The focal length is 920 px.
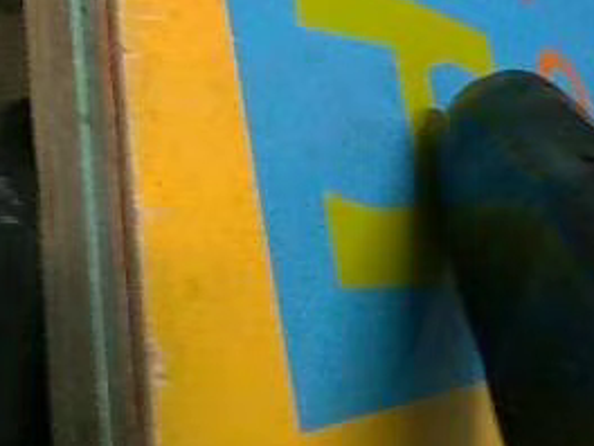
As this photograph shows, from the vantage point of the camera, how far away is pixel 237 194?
0.259 feet

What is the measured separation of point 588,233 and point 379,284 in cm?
2.5

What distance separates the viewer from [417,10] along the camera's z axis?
116mm

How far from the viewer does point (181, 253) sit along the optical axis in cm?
7.2

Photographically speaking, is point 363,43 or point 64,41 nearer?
point 64,41

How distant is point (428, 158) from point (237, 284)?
0.038m

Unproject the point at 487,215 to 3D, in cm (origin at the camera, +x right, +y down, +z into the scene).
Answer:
(1.8, -0.1, 8.9)

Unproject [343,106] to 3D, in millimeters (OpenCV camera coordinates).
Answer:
(5, -12, 96)

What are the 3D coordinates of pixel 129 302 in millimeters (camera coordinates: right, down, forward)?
(-12, 6, 68)

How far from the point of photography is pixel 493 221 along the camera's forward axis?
0.088m

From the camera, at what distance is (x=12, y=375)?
66mm

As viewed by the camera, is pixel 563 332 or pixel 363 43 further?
pixel 363 43

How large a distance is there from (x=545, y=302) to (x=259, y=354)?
2.4 centimetres

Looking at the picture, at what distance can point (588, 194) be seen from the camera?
0.077 metres

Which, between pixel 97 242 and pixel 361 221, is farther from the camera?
pixel 361 221

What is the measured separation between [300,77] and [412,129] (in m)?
0.020

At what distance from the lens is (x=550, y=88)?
10.0cm

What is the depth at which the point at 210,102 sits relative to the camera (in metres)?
0.078

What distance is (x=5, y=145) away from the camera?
79 mm

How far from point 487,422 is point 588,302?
34 millimetres

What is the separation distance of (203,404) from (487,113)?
43 mm
